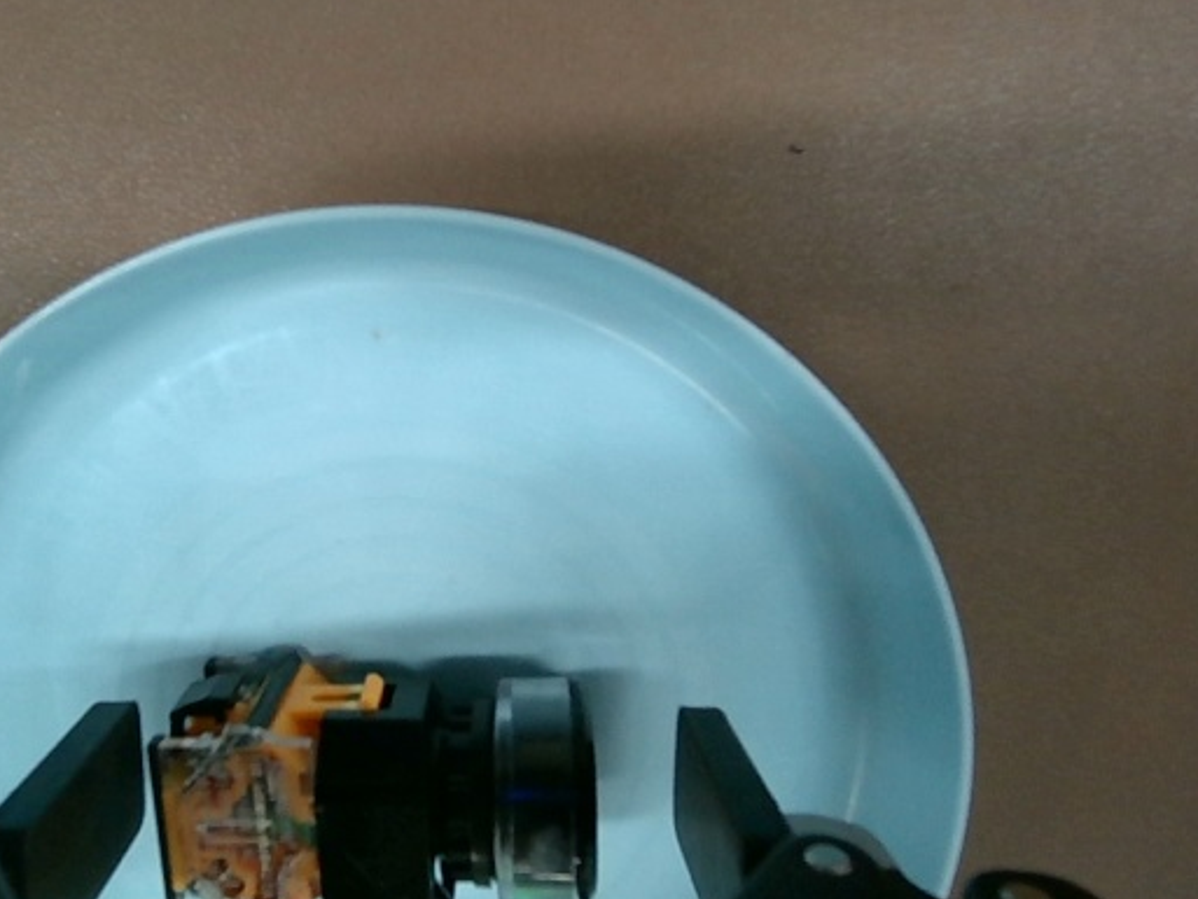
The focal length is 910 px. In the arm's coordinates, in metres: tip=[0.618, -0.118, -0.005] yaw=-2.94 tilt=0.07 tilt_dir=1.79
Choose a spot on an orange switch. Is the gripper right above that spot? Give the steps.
Orange switch: pixel (377, 802)
Spot straight below the gripper: (408, 756)
Error right in the image ≈ -0.003 m
Error up in the image ≈ 0.010 m (measured parallel to the ground, though from here the point appears below the landing spot)
Image right, in the arm's axes = (cos(yaw), sin(yaw)) = (cos(-2.94), sin(-2.94)) = (-0.980, -0.200)
Image up, in the arm's axes = (-sin(yaw), cos(yaw)) = (0.200, -0.980)
Move = error right * image right + error up * image up = -0.003 * (-0.980, -0.200) + 0.010 * (0.200, -0.980) = (0.005, -0.009) m
Target = tip + move = (0.618, -0.118) + (0.005, -0.009) = (0.623, -0.127) m
Distance to move = sqrt(0.005^2 + (-0.009)^2) = 0.010 m
Lined up (within 0.02 m)? 0.010 < 0.02, so yes
